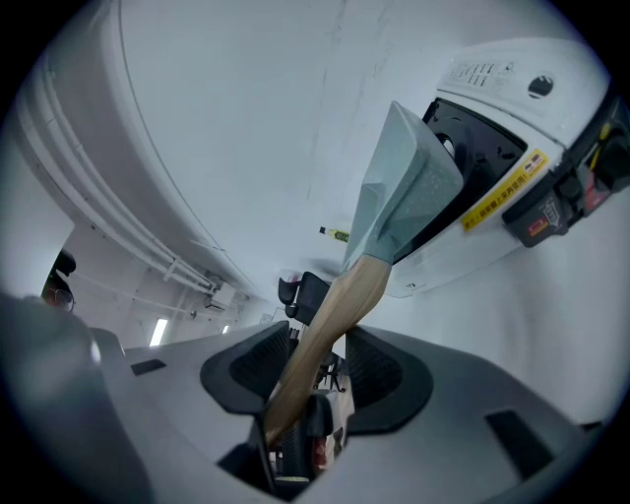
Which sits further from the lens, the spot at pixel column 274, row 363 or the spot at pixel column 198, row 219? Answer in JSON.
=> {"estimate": "spot at pixel column 198, row 219"}
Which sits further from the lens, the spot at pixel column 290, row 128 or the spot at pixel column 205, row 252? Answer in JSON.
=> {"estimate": "spot at pixel column 205, row 252"}
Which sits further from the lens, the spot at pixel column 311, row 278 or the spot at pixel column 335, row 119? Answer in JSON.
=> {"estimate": "spot at pixel column 311, row 278"}
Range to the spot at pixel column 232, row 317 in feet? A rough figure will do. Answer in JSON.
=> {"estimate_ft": 15}
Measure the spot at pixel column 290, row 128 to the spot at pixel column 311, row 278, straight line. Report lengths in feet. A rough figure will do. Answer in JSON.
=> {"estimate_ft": 3}
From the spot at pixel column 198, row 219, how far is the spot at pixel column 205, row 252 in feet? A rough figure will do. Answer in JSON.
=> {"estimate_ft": 3}
